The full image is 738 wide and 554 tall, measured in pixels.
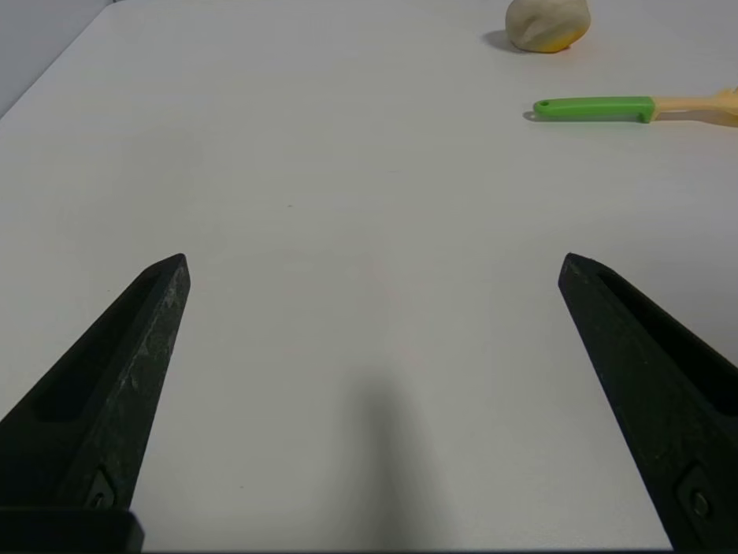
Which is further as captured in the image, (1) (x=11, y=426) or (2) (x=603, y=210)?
(2) (x=603, y=210)

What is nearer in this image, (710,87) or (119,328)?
(119,328)

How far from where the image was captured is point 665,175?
356 mm

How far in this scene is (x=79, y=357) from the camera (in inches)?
3.76

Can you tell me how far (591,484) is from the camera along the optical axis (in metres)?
0.21

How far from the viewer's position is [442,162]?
1.198ft

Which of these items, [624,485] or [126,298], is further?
[624,485]

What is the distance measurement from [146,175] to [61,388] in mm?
298

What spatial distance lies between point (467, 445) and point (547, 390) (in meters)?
0.05

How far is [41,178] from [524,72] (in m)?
0.41

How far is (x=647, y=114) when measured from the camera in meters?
0.40

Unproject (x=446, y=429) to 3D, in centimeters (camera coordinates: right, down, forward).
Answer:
(3.4, 6.8, 22.8)

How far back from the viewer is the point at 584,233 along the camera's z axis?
0.32 meters

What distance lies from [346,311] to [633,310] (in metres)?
0.17

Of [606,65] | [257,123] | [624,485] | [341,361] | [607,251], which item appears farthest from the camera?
[606,65]

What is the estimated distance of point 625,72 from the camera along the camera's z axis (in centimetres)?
45.9

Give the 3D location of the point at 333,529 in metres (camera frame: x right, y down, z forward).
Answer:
(-0.014, 0.099, 0.198)

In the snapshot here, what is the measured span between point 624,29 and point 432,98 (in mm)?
242

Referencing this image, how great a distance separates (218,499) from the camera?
8.06 inches

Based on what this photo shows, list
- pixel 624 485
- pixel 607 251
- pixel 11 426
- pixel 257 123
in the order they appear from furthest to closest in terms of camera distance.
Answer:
pixel 257 123
pixel 607 251
pixel 624 485
pixel 11 426

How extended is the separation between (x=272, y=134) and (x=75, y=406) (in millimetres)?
331

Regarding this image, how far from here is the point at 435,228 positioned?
0.32m

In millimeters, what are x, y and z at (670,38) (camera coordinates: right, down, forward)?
(288, -229, 506)
